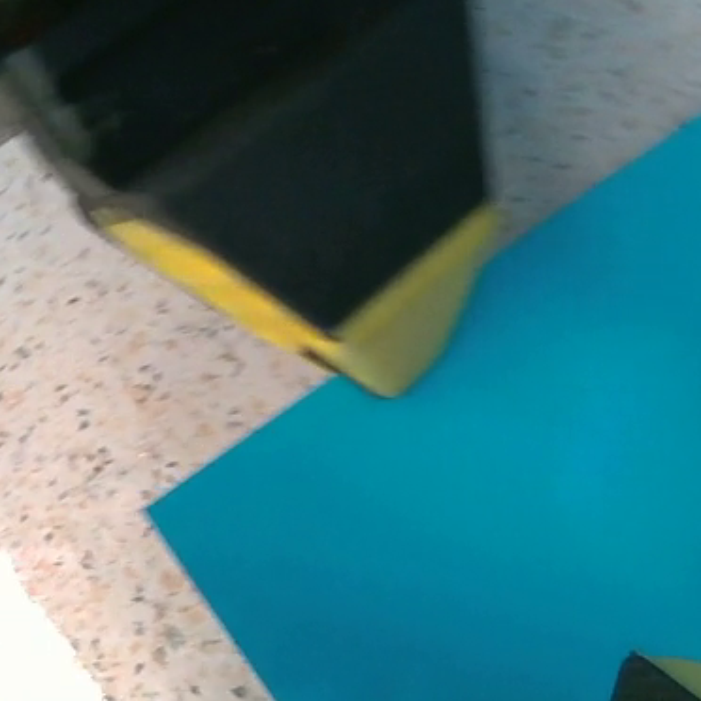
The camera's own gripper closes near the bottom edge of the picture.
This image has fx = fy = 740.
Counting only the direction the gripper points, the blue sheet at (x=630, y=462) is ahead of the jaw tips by 7 cm.
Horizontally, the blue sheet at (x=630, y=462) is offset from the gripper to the right.
